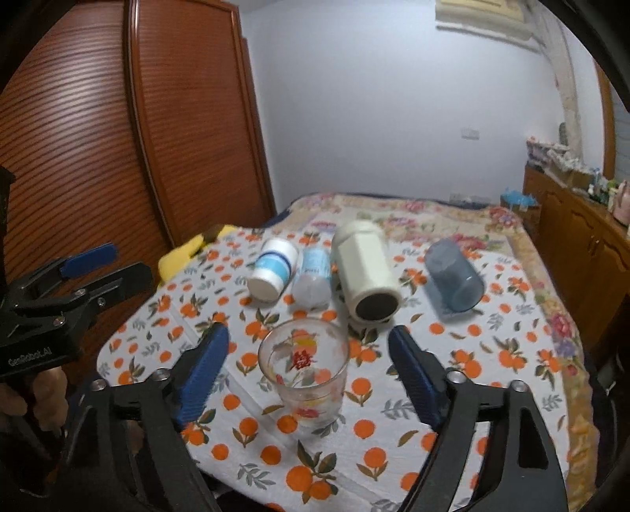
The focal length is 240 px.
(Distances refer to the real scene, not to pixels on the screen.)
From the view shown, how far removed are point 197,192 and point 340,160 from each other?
1539 millimetres

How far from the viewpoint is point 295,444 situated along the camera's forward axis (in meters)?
0.183

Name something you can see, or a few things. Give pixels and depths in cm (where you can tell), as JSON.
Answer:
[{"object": "orange-print cloth", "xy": [394, 445], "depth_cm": 16.7}, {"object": "clear flowered glass", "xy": [304, 376]}]

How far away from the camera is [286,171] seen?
7.773 feet

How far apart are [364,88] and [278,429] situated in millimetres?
2247

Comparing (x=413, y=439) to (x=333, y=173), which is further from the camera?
(x=333, y=173)

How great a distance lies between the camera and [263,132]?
2.190m

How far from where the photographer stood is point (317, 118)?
1947 millimetres

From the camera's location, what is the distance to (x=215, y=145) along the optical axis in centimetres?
100.0

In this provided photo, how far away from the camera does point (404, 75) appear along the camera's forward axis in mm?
1451

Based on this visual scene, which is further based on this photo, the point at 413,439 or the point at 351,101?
the point at 351,101

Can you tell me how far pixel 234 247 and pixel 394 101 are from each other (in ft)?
6.339

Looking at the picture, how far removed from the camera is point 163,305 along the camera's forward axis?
37.9cm

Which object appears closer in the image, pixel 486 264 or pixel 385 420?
pixel 385 420

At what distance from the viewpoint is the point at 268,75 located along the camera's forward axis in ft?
5.968

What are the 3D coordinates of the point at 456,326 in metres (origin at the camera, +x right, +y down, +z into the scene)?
(0.197, 0.087, 0.271)

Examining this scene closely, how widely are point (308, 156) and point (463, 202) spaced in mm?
1533

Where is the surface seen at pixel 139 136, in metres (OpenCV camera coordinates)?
(-0.609, -0.451, 0.630)
